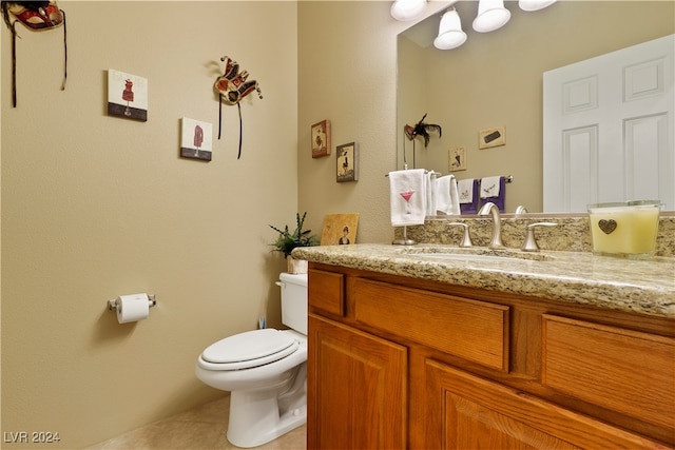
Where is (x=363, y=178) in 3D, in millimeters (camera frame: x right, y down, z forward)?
(138, -247, 1606)

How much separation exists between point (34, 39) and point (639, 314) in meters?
2.03

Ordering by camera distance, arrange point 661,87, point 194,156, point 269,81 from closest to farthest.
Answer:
point 661,87 < point 194,156 < point 269,81

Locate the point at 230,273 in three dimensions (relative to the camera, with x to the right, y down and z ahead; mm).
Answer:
(-615, 279, 1729)

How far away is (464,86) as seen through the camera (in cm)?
123

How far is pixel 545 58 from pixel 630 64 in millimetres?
232

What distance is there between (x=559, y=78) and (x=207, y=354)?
5.46ft

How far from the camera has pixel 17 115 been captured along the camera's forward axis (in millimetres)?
1179

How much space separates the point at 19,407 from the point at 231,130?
4.99ft

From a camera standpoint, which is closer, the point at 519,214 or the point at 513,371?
the point at 513,371

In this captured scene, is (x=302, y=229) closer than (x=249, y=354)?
No

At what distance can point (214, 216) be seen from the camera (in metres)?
1.67

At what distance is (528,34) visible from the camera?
108cm

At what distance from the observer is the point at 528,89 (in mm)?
1066

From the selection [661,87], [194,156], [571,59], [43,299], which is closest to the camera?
[661,87]

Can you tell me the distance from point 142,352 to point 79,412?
305 millimetres

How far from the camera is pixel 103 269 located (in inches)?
53.3

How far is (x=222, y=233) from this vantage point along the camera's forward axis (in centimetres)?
170

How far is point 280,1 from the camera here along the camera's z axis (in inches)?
76.2

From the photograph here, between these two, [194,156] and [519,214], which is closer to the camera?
[519,214]

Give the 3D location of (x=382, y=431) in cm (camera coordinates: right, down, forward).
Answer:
(11, 52, 75)

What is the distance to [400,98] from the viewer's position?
1448 mm

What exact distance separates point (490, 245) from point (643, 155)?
474mm
